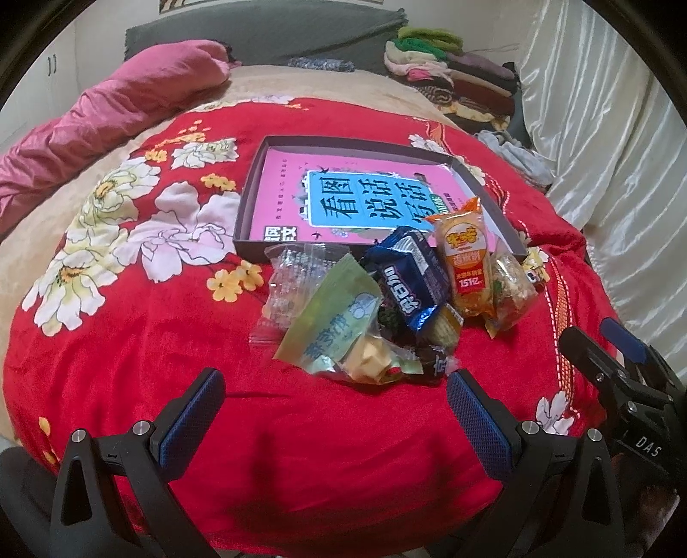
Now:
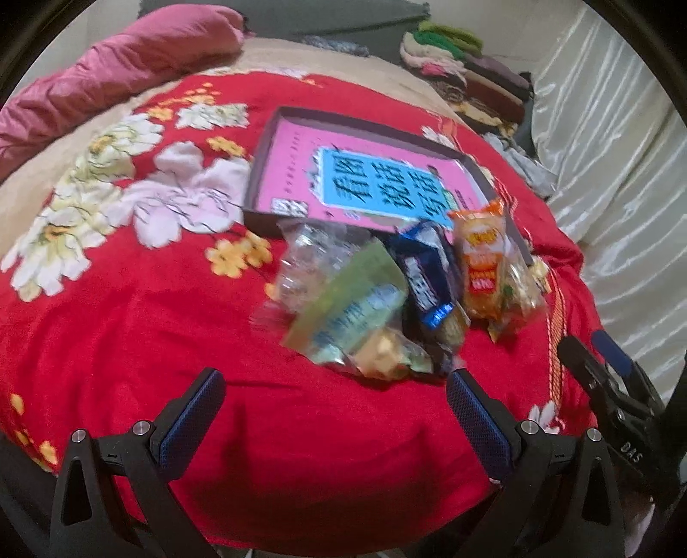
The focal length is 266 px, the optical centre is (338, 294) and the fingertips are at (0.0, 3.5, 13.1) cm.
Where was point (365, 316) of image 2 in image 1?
[349, 326]
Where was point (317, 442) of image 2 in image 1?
[314, 446]
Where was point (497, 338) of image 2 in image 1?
[496, 334]
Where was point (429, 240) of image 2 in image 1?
[404, 246]
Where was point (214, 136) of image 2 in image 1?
[206, 174]
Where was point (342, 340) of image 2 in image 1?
[331, 350]
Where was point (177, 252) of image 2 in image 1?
[180, 284]
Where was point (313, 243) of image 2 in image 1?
[294, 264]
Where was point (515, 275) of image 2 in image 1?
[502, 269]
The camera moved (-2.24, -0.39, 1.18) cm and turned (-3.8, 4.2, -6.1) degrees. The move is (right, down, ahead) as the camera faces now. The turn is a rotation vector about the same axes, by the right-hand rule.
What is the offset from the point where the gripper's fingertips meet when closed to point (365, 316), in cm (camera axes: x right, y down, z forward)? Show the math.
Match in image 1: (349, 326)
Lens distortion: small
Corrected for the turn = (349, 326) rotated by (3.8, -4.2, 6.1) degrees = (327, 308)
Disparity in x = 327 - 365 = -38 px
Pixels from centre = 327 - 338 = -11 px
Depth = (focal length · move right - pixels from centre · move ahead) / disparity = (266 · (-2.24) - (-11) · 1.18) / (-38) = (-595.84 - (-12.98)) / (-38) = -582.86 / (-38) = 15.3 cm
Right of the camera = (x - centre x) · depth / focal length = (365 - 338) · 15.3 / 266 = 1.6 cm
Down from the camera = (y - centre y) · depth / focal length = (316 - 294) · 15.3 / 266 = 1.3 cm
Offset = (right, down, depth) - fingertips = (1.6, 1.3, 15.3) - (0.0, 3.5, 13.1) = (1.6, -2.2, 2.2) cm
Between the fingers? no
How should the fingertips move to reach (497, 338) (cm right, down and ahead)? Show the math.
Match in image 1: (496, 334)
Lens distortion: too large to triangulate
Depth by eye ≈ 21.4 cm
Right of the camera ≈ 14.9 cm
Down from the camera ≈ 4.1 cm
Offset = (right, down, depth) - fingertips = (14.9, 4.1, 21.4) - (0.0, 3.5, 13.1) = (14.9, 0.6, 8.3) cm
Between the fingers? no
